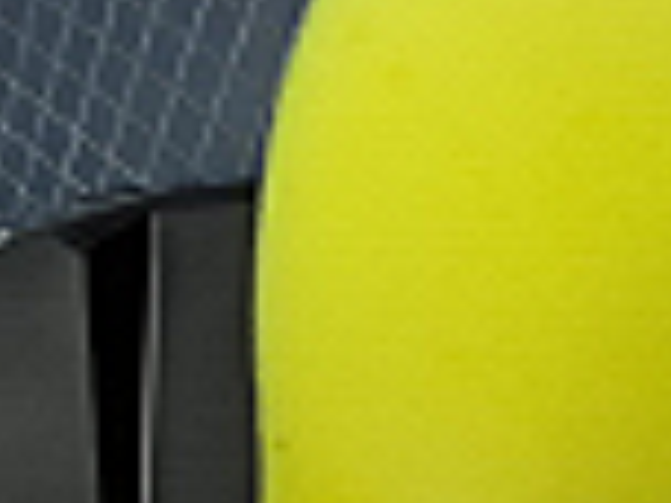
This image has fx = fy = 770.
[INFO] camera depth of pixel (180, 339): 49.4 cm
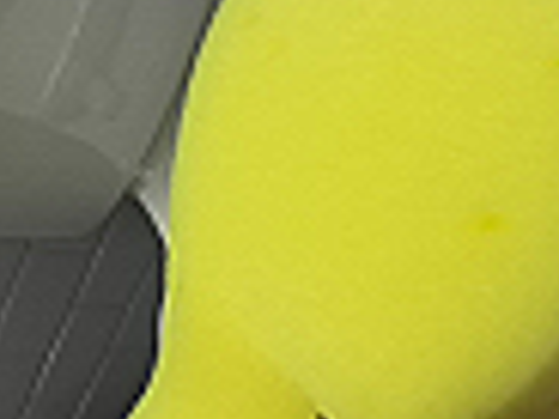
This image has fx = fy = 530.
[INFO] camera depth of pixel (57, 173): 36.1 cm
